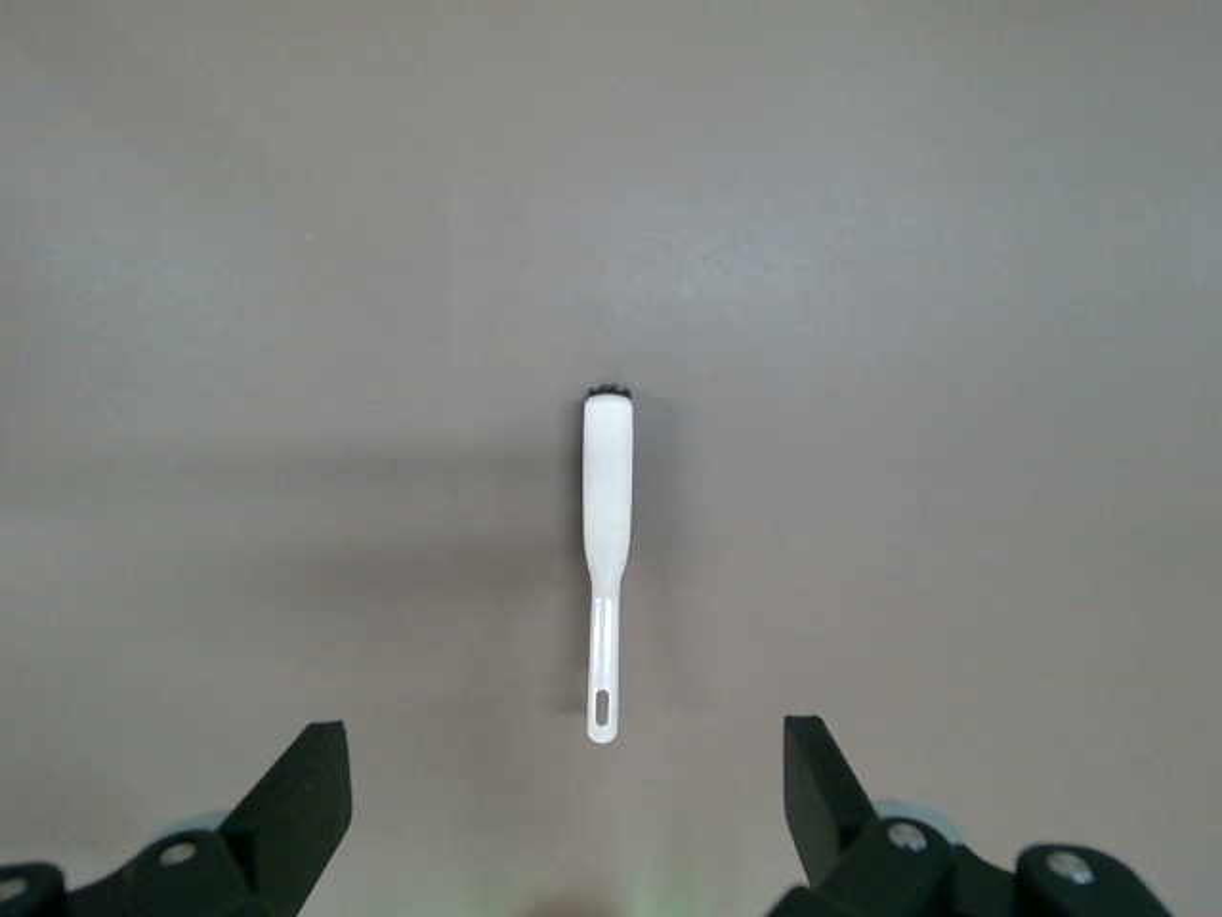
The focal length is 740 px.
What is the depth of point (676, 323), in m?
0.614
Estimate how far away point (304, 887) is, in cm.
16.7
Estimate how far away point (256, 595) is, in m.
0.658
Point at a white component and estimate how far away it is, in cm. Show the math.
Position in the image: (608, 411)
Edge pixels: (608, 394), (608, 742)
Apparent span = 742 - 394 = 348 px
True span: about 29.3 cm
Distance = focal length * true span / apparent span = 740 * 29.3 / 348 = 62.3 cm
